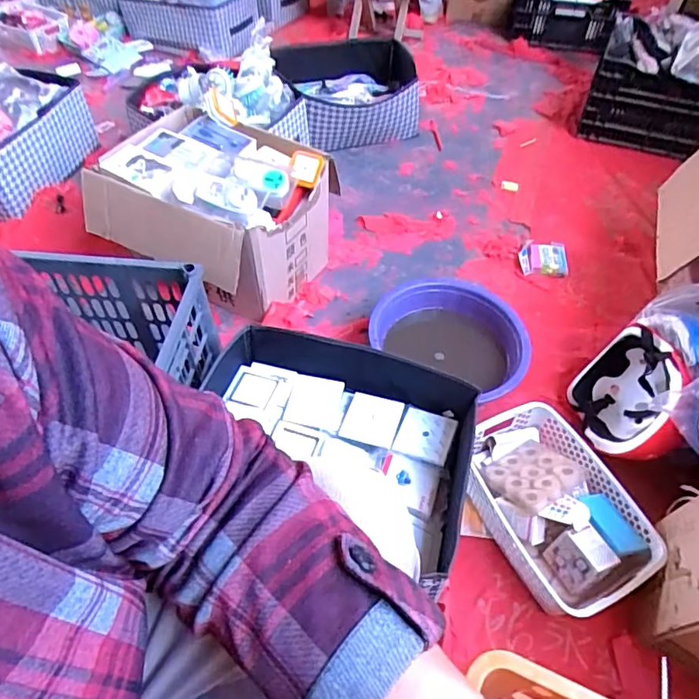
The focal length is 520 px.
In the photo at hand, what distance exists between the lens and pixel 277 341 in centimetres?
87.2

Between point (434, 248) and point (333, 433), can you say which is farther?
point (434, 248)

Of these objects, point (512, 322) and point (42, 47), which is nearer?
point (512, 322)

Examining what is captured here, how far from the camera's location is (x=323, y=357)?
0.867 m

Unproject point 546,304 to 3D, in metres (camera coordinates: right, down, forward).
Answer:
(0.450, -0.103, 1.185)

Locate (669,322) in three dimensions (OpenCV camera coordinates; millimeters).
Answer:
(523, -44, 849)

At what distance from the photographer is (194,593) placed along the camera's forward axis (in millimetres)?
285

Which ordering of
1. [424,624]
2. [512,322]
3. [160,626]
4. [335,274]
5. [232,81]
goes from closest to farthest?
[424,624], [160,626], [512,322], [335,274], [232,81]

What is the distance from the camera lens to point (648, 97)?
144.5cm

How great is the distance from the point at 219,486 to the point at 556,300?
42.01 inches

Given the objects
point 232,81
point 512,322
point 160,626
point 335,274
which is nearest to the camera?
point 160,626

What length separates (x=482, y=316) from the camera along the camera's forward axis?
3.427ft

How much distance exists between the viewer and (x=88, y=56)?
2163mm

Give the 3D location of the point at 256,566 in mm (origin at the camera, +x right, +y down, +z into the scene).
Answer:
(-50, 116, 274)

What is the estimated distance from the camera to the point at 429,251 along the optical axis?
1.295 meters

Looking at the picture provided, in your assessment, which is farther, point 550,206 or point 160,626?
point 550,206

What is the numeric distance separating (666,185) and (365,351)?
2.723 feet

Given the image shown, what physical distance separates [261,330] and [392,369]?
0.751 ft

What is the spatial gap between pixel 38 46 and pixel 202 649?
275.8cm

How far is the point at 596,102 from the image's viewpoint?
58.81 inches

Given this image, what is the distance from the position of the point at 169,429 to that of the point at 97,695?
0.129 meters

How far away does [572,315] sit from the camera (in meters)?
1.154

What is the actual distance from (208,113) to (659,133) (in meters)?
1.272
